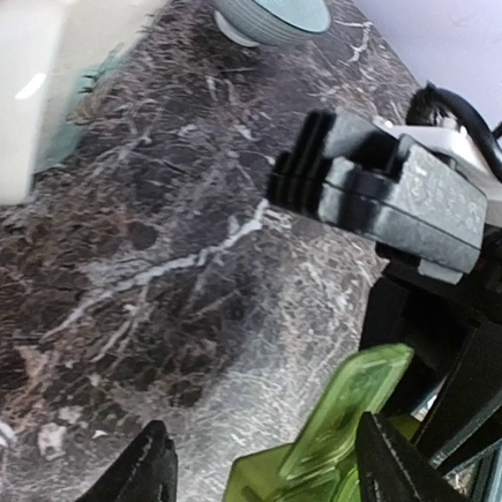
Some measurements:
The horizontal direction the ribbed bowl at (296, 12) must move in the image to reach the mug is left.
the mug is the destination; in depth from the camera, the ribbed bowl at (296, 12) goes closer
